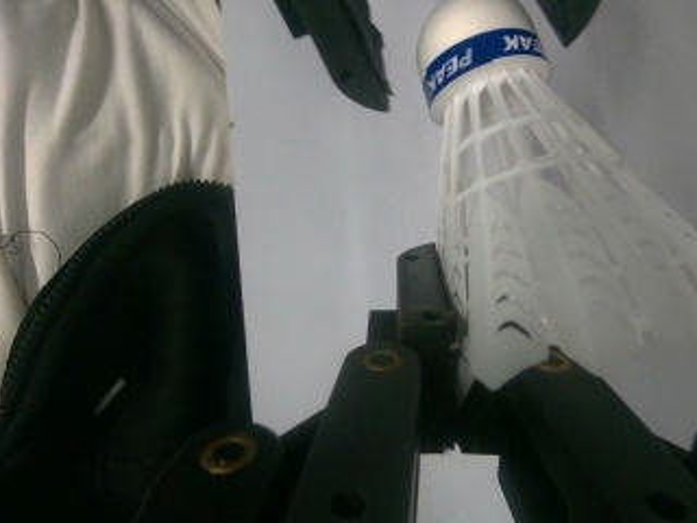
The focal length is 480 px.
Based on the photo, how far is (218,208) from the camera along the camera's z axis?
0.238m

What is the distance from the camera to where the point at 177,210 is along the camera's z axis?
0.753ft

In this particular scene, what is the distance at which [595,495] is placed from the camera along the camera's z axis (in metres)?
0.050

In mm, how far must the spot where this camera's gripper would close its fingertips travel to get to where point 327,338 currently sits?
93

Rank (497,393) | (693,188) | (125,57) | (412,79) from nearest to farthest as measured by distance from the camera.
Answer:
(497,393), (693,188), (412,79), (125,57)

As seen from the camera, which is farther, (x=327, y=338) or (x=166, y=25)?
(x=166, y=25)

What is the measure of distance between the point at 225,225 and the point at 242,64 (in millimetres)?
75

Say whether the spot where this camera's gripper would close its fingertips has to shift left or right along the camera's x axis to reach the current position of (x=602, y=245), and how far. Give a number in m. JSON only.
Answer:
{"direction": "right", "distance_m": 0.026}

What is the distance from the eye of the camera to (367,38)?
0.247ft

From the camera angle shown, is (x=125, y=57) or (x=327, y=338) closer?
(x=327, y=338)

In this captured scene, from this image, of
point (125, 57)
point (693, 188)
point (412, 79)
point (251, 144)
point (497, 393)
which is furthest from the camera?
point (125, 57)

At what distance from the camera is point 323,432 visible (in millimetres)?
61

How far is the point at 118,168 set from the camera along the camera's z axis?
0.232m

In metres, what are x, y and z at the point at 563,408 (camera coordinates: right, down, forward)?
(0.030, 0.021, 0.064)

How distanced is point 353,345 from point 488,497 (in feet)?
0.254

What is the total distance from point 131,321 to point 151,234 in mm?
42

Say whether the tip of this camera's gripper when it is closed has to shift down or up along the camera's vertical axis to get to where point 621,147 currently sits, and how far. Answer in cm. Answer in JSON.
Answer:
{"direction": "up", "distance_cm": 4.7}

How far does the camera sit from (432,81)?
9.5 cm

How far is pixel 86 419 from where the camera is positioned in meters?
0.232

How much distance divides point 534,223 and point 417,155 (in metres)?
0.108

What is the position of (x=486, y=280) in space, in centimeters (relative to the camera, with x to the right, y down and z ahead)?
(2.5, 0.3, 8.4)

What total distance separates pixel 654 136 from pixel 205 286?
199 mm

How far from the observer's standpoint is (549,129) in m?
0.081

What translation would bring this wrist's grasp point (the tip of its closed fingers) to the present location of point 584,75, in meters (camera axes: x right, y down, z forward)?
(0.067, -0.074, 0.053)

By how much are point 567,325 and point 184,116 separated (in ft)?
0.723

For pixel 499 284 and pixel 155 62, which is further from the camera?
pixel 155 62

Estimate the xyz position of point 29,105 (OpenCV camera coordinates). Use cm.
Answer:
(-14.4, -7.1, 22.8)
